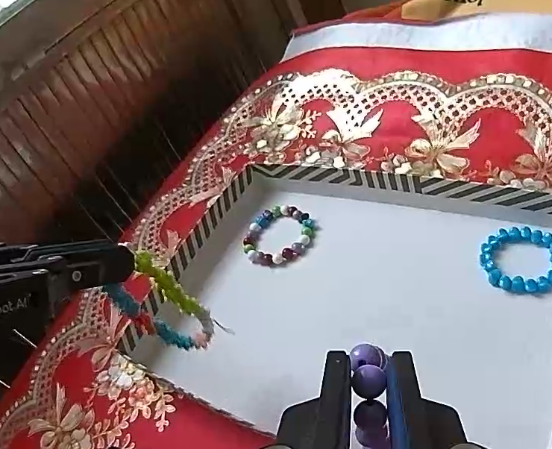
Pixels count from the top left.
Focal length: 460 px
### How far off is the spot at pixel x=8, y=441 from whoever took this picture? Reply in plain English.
The distance from the camera to the spot at pixel x=8, y=441 is 39.4 centimeters.

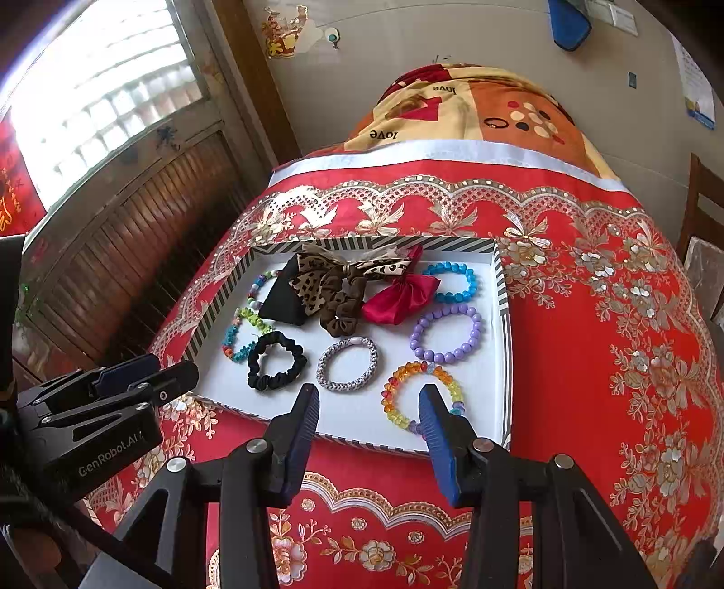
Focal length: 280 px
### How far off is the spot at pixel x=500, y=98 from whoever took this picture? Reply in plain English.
The distance from the camera to the spot at pixel x=500, y=98 is 40.9 centimeters.

